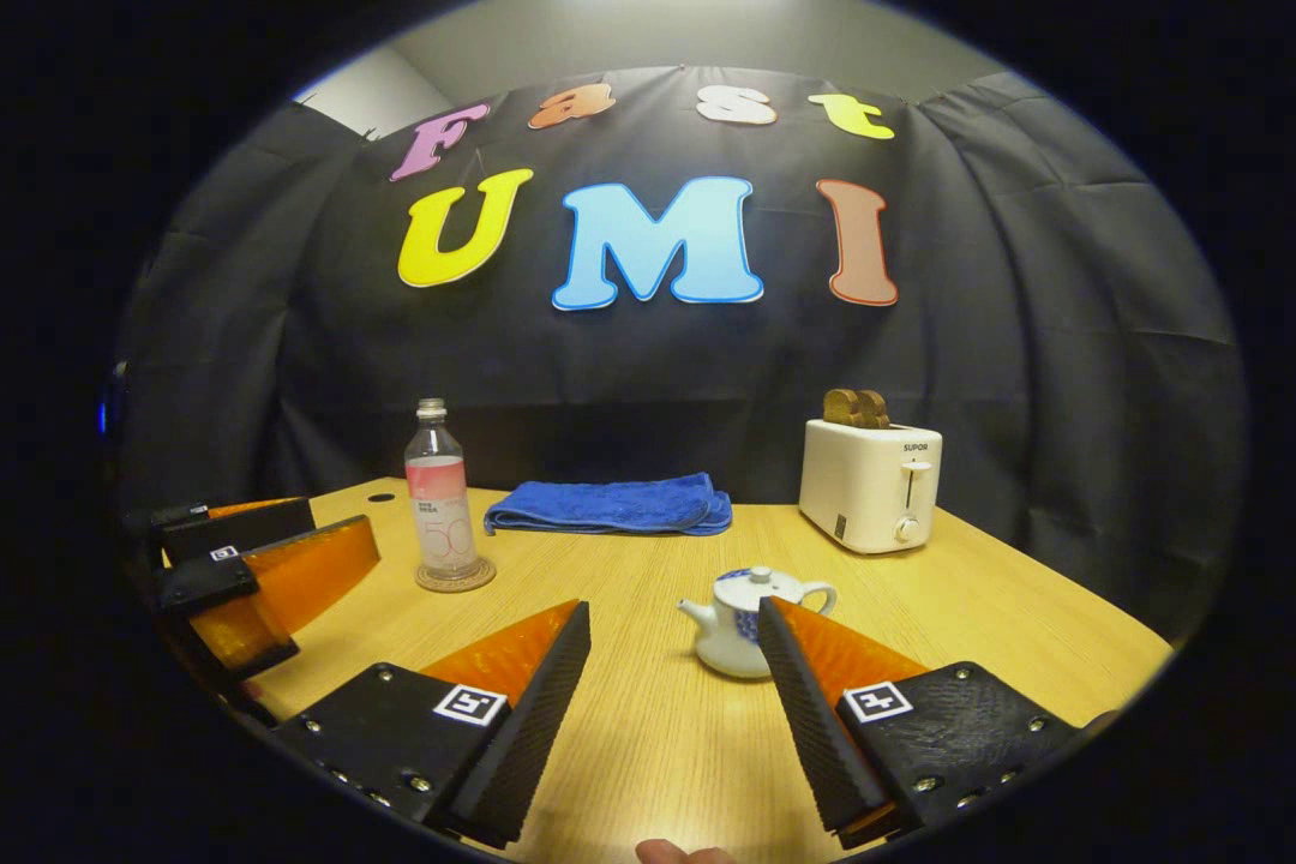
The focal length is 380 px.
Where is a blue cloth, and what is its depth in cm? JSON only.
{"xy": [666, 505], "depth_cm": 53.9}
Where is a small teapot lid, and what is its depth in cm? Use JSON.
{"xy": [751, 583], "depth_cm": 22.0}
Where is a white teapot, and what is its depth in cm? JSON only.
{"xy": [725, 640], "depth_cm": 20.6}
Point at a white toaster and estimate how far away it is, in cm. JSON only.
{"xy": [869, 466], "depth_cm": 38.4}
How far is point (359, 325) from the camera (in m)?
0.595
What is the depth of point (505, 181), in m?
0.564
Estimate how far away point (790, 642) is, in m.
0.103
